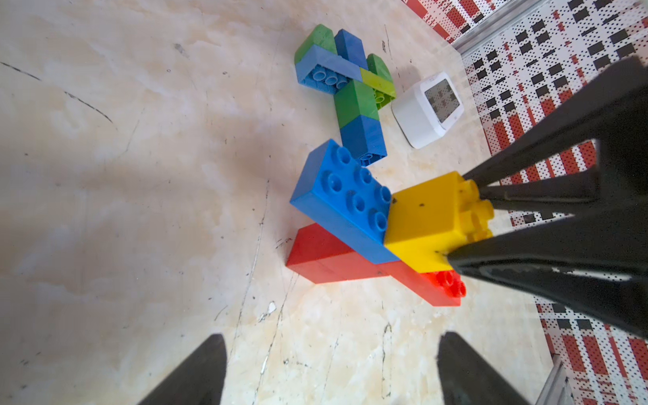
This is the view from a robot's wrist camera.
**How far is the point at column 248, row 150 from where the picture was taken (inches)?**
8.3 inches

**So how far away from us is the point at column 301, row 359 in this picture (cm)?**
19.7 centimeters

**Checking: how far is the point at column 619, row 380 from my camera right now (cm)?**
50.1 centimeters

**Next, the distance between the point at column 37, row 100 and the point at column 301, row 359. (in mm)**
211 millimeters

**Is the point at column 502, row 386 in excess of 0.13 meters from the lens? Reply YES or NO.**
NO

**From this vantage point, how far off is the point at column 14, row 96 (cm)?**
13.6 centimeters

